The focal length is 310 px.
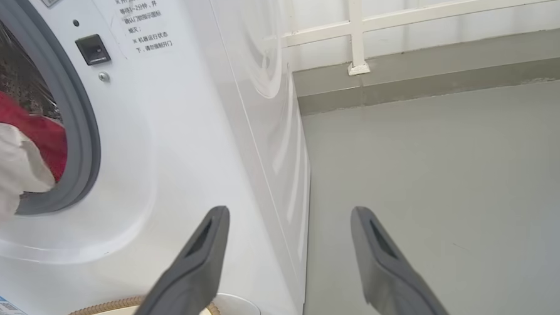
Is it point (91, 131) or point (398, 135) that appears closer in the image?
point (91, 131)

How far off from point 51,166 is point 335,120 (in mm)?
870

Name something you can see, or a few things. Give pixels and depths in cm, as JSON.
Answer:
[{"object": "white railing", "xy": [355, 15], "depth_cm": 110.5}]

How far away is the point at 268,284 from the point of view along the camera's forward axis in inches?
16.11

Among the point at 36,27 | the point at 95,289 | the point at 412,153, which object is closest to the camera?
the point at 36,27

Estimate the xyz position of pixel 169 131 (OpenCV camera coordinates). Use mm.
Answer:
(-101, -23, 283)

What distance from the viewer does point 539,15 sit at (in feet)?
3.730

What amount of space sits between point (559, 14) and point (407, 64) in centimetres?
58.1

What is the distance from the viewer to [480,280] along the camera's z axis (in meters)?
0.499

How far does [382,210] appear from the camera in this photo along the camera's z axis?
683mm

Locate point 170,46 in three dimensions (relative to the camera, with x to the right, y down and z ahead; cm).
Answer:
(-8.2, -8.3, 24.0)

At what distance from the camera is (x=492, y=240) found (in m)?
0.559

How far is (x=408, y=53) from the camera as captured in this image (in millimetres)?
1253

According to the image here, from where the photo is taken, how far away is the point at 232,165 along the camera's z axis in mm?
297

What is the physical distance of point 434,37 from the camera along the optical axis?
1.223 meters

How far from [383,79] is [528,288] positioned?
0.791 m

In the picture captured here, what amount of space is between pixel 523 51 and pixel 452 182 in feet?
2.168

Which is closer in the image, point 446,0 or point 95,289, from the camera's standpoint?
point 95,289
